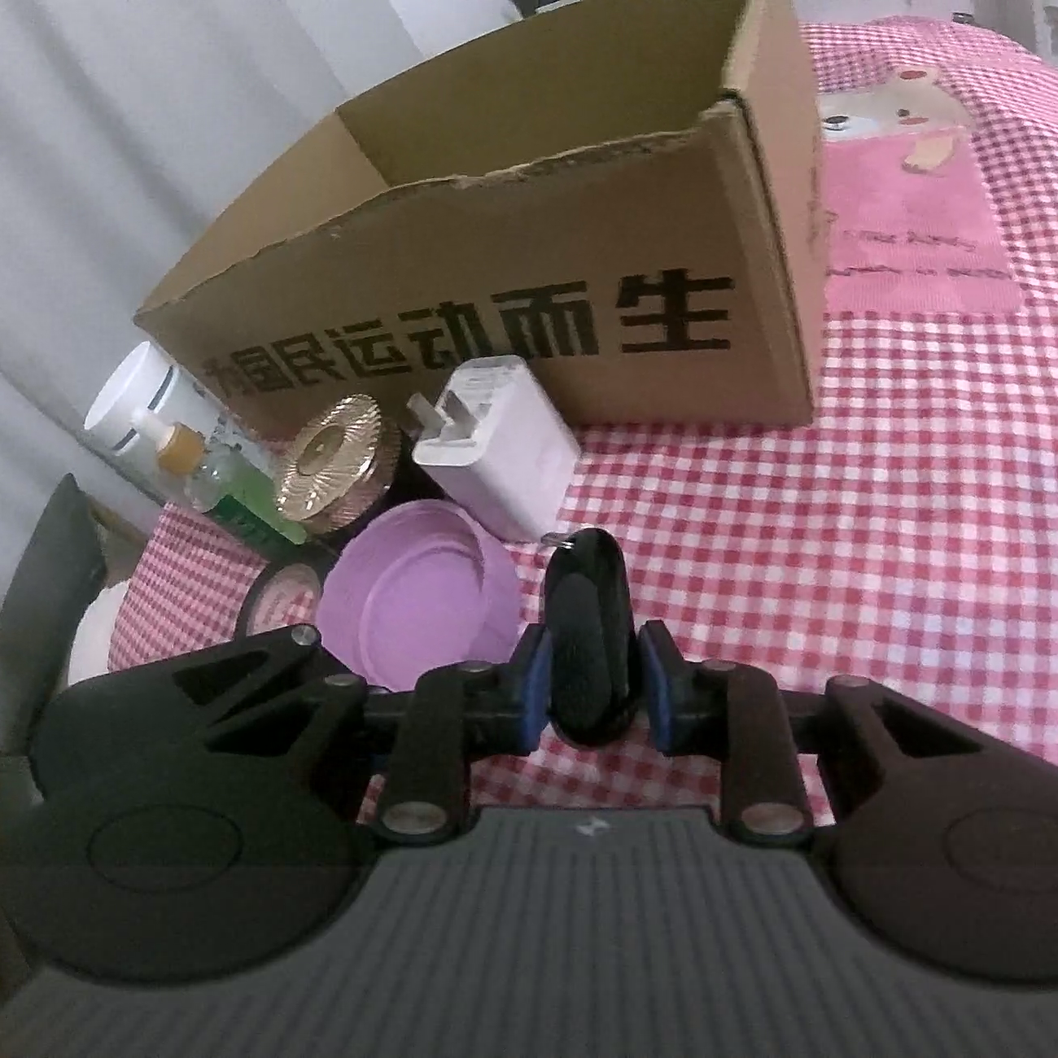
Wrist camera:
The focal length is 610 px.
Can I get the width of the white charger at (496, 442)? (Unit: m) 0.045 metres
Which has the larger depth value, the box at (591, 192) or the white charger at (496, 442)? the white charger
